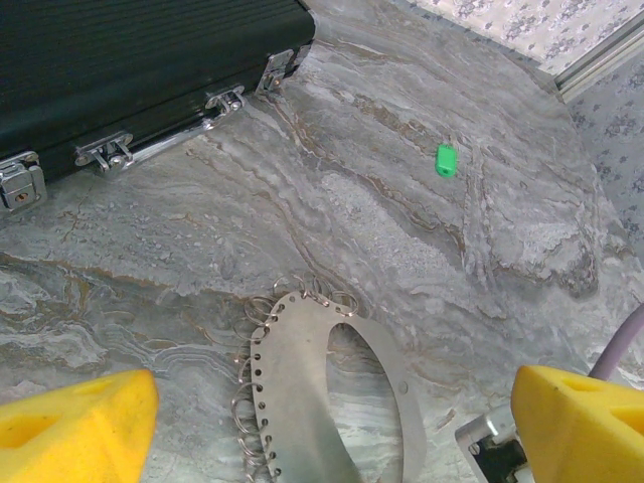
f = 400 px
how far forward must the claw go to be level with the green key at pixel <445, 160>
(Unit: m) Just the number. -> 0.365
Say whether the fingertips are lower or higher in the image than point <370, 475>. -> higher
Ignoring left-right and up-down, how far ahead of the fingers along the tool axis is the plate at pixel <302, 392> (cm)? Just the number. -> 12.3
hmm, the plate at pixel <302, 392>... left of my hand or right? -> left
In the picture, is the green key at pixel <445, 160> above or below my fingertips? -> above
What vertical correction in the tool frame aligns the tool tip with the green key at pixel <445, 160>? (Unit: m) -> down: 0.035
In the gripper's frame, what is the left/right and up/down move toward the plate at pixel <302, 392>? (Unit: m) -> left: 0.019 / down: 0.130
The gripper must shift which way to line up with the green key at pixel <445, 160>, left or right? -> right
